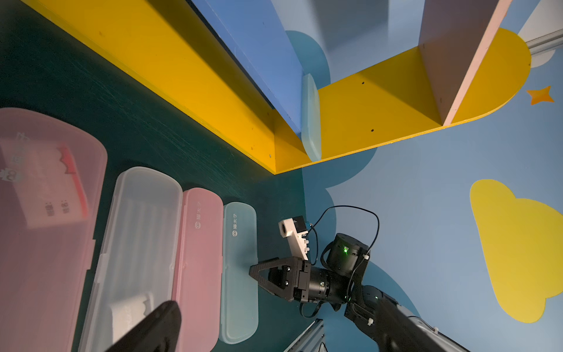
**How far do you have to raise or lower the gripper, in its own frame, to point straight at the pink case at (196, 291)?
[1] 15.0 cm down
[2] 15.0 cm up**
1

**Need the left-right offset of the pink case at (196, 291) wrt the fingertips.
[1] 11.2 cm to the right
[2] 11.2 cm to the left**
2

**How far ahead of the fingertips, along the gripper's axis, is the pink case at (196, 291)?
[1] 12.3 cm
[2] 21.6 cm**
1

